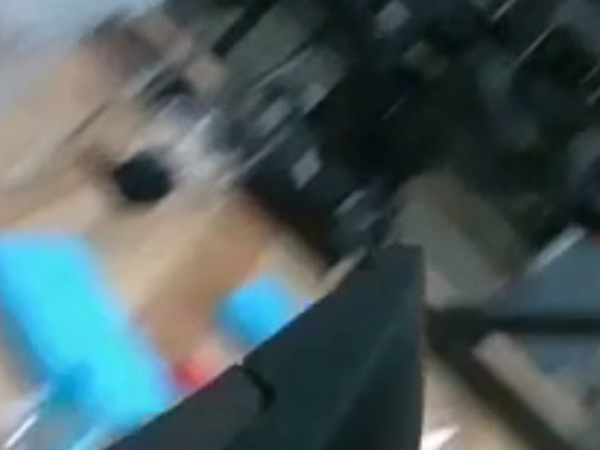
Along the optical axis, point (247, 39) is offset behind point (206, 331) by 263.7cm.
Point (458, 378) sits 79.1cm from the camera.
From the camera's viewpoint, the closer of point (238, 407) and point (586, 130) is point (238, 407).
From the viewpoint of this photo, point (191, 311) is 57.0cm away.
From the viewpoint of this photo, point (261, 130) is 77.4cm away.
